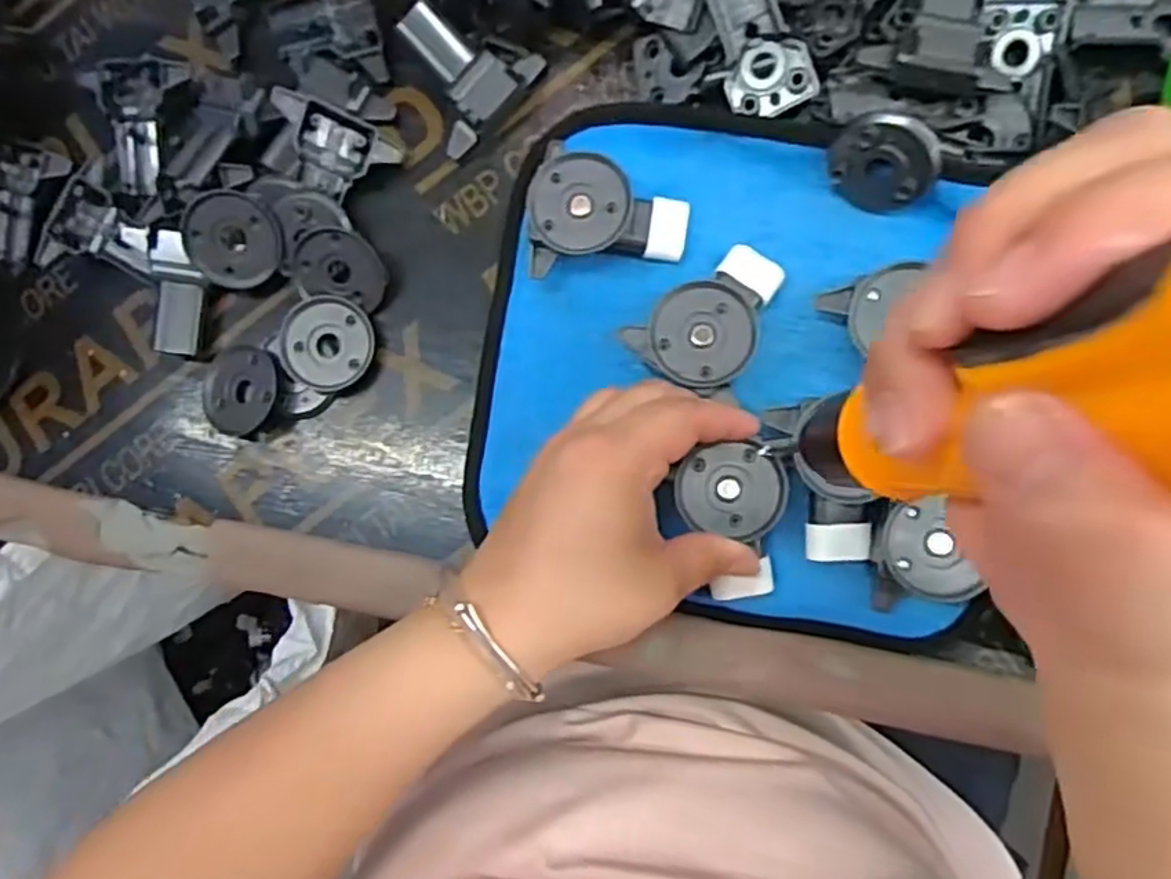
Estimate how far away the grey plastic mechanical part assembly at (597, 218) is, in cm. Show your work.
Endpoints: (524, 210), (691, 210)
Real size ≈ 7.1 cm
Size in the image = 691 - 524 = 167 px
Focal length ≈ 790 px
Depth = focal length * real size / size in the image = 790 * 7.1 / 167 = 33.6 cm
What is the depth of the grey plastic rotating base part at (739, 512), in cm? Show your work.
Endpoints: (731, 443), (731, 601)
Real size ≈ 6.5 cm
Size in the image = 601 - 443 = 158 px
Depth = focal length * real size / size in the image = 790 * 6.5 / 158 = 32.5 cm
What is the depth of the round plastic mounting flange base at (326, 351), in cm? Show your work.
Endpoints: (277, 345), (376, 345)
Real size ≈ 4.6 cm
Size in the image = 376 - 277 = 99 px
Depth = focal length * real size / size in the image = 790 * 4.6 / 99 = 36.7 cm
